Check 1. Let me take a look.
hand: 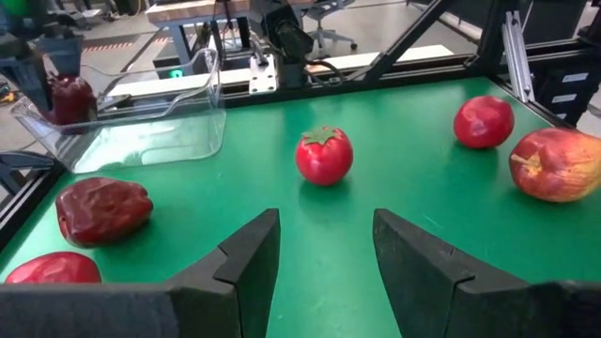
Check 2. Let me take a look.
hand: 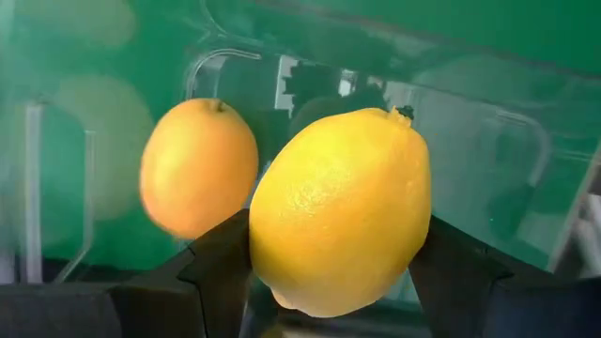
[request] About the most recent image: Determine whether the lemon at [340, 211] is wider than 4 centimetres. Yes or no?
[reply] Yes.
